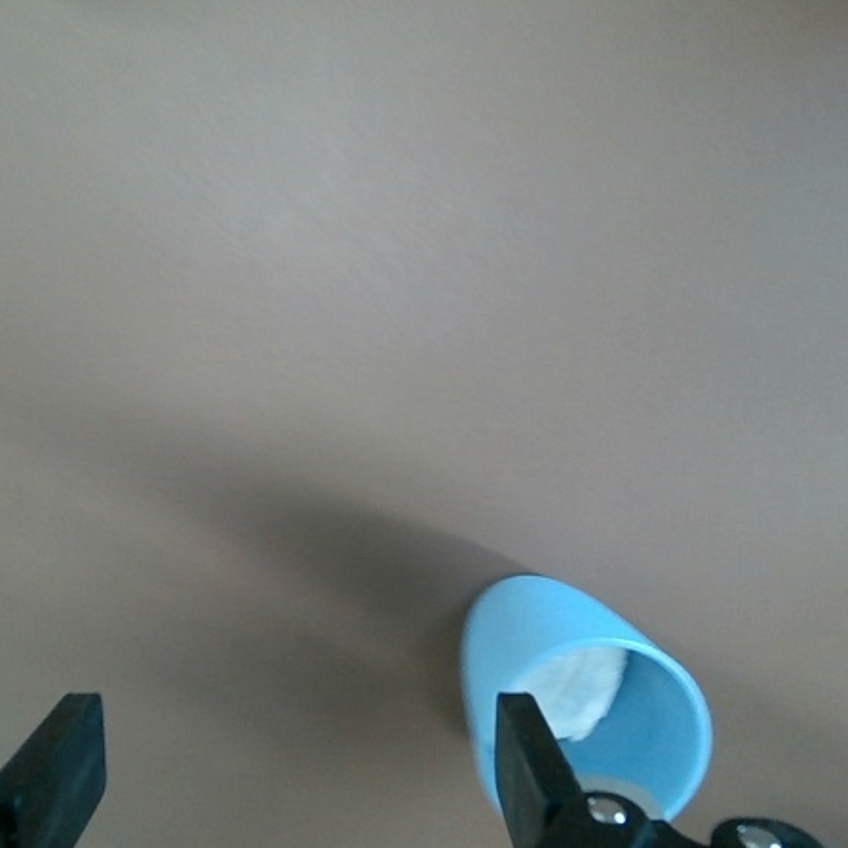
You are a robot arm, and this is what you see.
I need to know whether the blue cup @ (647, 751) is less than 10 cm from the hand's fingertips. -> No.
